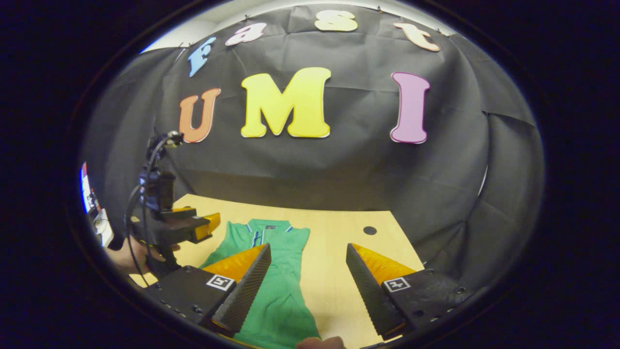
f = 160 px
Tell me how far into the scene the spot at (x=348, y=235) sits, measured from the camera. 51.0 centimetres
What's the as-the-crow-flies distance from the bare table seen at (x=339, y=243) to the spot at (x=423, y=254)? 52.8 centimetres
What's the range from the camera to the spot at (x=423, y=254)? 54.4 centimetres
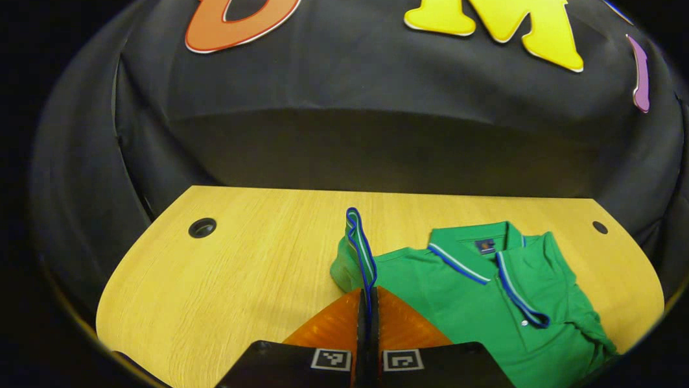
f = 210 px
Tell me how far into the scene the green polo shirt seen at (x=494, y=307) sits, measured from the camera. 17.0 centimetres
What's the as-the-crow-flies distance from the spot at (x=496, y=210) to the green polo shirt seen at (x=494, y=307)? 25.7 centimetres
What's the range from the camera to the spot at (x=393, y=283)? 22.5 centimetres
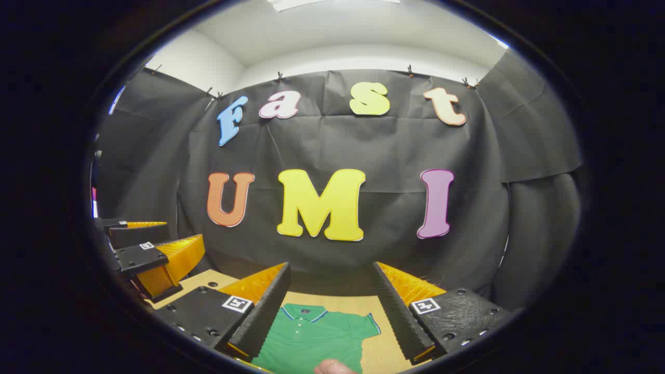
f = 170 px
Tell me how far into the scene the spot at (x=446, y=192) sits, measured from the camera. 56.1 centimetres
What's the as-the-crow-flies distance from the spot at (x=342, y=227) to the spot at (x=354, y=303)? 41.4 centimetres
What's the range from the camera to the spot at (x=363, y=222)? 61.0 centimetres
